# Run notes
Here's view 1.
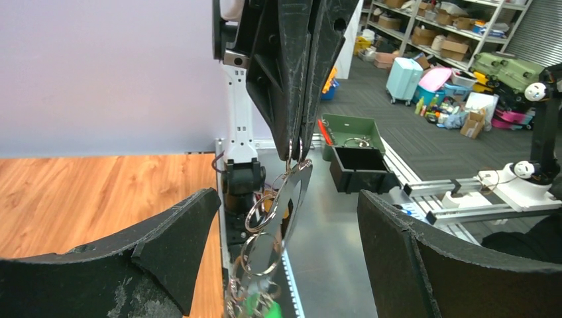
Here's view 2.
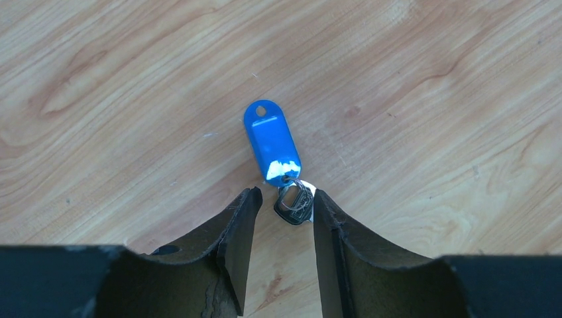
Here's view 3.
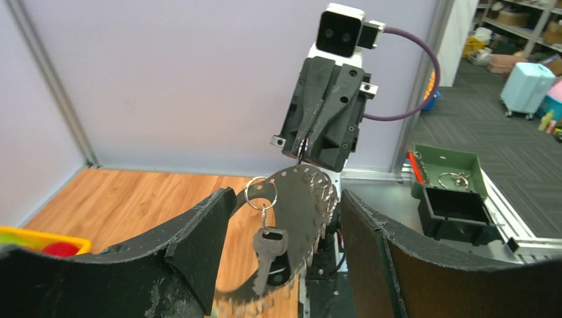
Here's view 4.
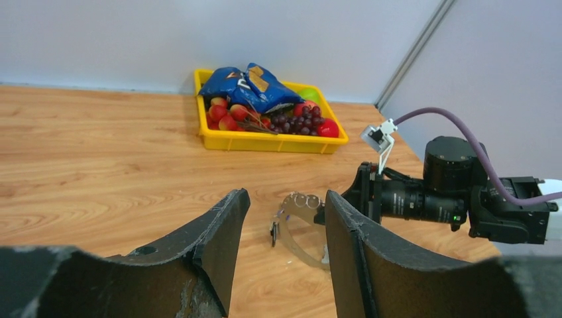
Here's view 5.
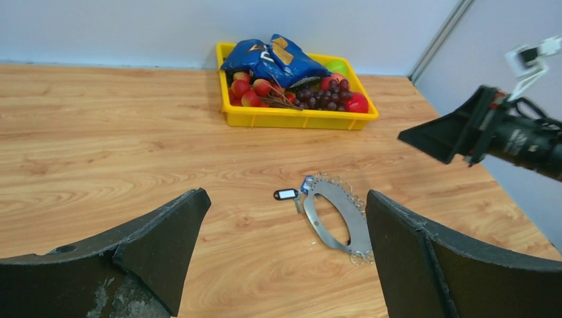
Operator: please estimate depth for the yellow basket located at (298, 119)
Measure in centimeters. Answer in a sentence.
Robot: That's 64 centimeters.
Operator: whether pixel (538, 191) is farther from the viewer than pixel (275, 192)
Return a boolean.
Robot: true
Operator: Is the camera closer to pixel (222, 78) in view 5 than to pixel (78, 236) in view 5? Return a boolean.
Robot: false
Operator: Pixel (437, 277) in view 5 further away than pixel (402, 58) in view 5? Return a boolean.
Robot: false
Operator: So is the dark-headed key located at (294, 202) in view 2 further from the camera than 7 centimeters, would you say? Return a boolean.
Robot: true
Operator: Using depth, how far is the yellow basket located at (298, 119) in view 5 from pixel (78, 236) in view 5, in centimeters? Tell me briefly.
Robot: roughly 45 centimeters
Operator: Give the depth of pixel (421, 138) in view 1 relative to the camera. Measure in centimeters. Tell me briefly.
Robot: Estimated at 296 centimeters.
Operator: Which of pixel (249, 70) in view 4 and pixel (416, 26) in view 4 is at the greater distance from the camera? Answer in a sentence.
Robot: Pixel (416, 26) in view 4, it's more distant.
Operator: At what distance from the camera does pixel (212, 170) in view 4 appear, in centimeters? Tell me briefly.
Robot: Close to 60 centimeters.
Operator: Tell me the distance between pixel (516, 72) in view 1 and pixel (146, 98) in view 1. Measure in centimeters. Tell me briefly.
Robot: Approximately 406 centimeters.
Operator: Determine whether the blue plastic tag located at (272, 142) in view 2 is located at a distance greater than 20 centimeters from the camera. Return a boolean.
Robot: false
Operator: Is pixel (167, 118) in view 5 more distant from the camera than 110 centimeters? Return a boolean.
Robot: false
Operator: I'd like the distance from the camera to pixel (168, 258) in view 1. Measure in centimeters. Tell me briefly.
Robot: Approximately 9 centimeters.
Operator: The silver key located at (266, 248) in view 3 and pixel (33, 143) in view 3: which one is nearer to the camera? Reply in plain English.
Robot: The silver key located at (266, 248) in view 3, by the look of it.
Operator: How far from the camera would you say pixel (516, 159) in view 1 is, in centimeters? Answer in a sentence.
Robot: It's 286 centimeters away.
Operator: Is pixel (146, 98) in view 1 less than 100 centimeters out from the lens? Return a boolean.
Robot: true
